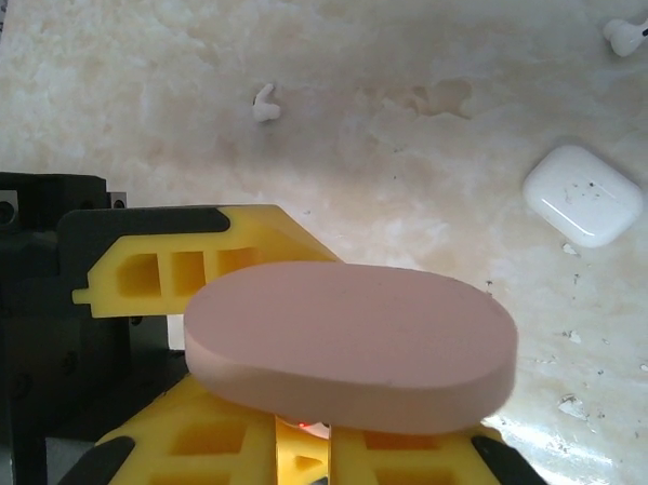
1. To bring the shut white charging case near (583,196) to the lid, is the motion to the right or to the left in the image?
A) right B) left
B
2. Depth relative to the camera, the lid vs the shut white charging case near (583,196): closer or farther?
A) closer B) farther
A
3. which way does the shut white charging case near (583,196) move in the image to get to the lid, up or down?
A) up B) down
B
